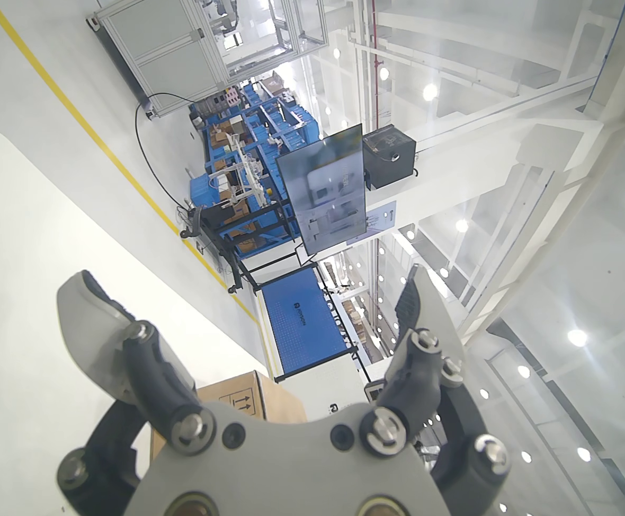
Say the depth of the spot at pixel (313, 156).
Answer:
2.32 meters
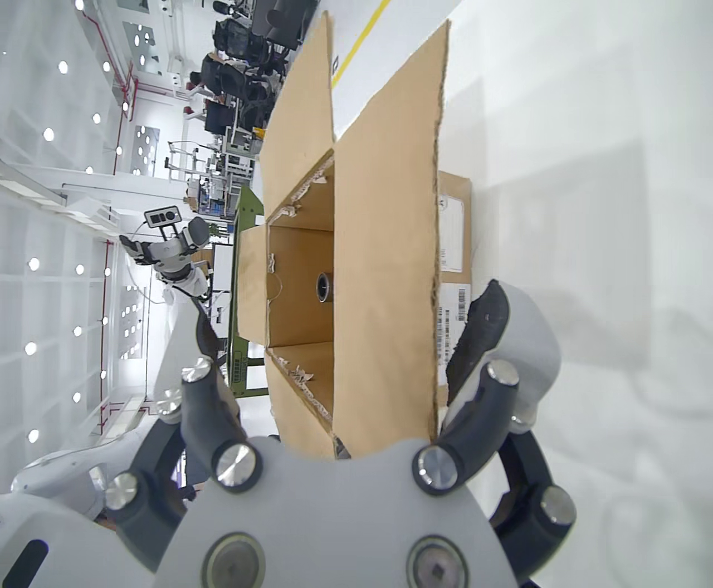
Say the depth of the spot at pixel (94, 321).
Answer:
5.54 meters
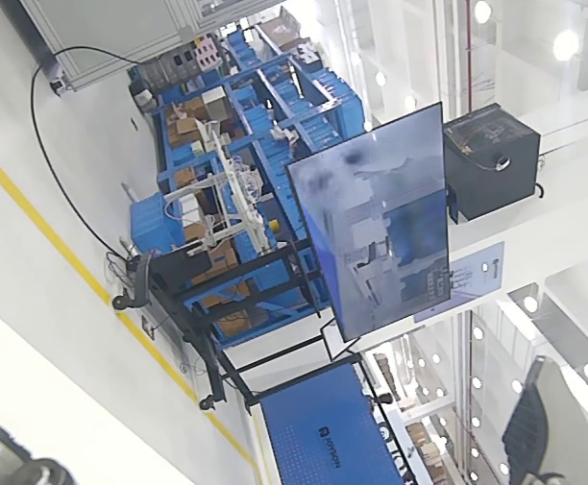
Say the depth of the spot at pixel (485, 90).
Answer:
4.98 meters
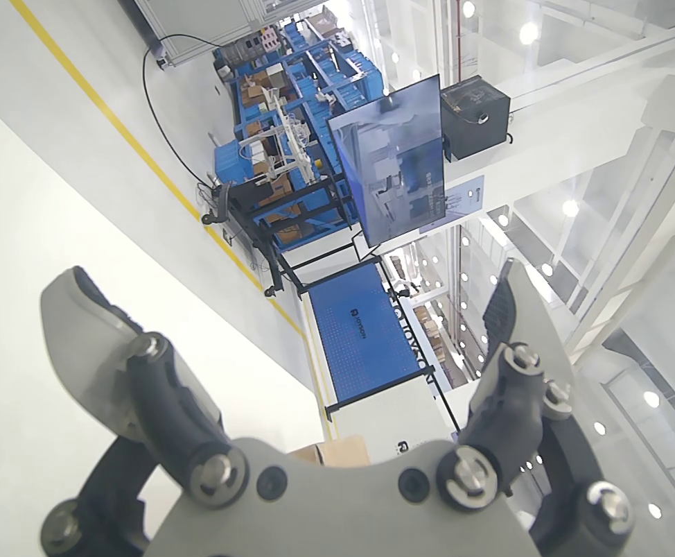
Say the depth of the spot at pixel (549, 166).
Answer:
3.51 meters
